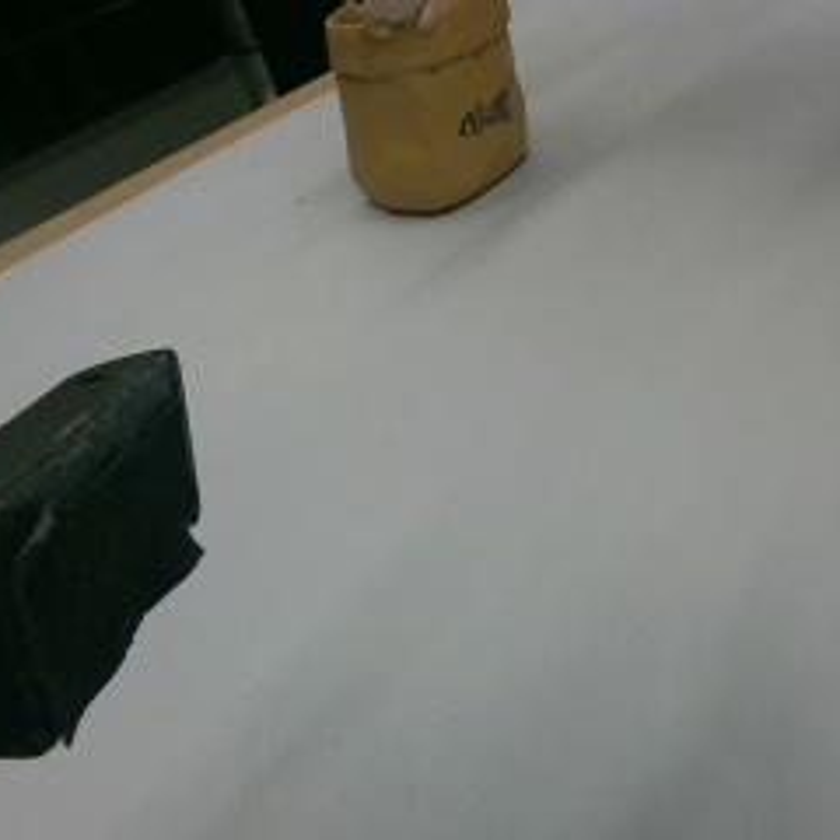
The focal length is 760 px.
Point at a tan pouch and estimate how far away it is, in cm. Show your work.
Position in the image: (428, 82)
Opposite edges: (343, 118), (519, 88)
Span in the image = √((519 - 343)² + (118 - 88)²) = 179 px
True span ≈ 7.7 cm
Distance = focal length · true span / span in the image = 760 · 7.7 / 179 = 32.7 cm
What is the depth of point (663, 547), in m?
0.18
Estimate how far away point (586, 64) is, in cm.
44.0
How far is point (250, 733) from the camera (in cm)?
16.6
